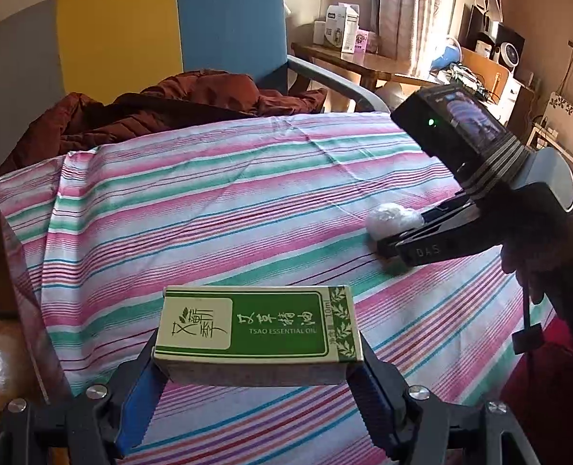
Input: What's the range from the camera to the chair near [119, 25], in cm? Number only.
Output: 61.4
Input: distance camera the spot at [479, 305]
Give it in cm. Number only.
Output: 23.9
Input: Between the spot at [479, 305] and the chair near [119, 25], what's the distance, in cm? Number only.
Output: 104.1
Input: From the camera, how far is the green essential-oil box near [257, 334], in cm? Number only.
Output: 9.2
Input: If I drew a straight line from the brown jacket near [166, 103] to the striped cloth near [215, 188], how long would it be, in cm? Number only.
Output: 28.6
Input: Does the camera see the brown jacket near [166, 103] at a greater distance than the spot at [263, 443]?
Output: Yes
